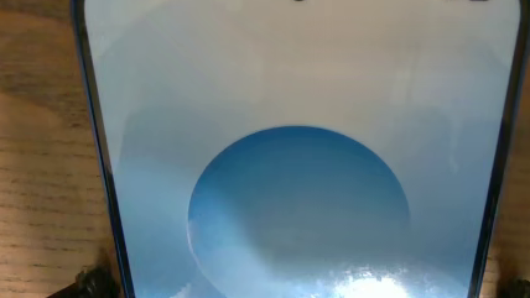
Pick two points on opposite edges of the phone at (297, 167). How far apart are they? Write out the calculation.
Physical size ~ 7.5 cm
Edges: (102, 167), (504, 167)
Apparent size = 504 - 102 = 402 px
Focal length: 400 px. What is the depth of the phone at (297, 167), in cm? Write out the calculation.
Depth = focal length * physical size / apparent size = 400 * 7.5 / 402 = 7.5 cm
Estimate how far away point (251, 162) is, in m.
0.074
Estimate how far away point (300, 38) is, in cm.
6.6
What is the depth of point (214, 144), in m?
0.073
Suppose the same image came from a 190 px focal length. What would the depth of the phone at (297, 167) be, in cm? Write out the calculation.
Depth = focal length * physical size / apparent size = 190 * 7.5 / 402 = 3.5 cm
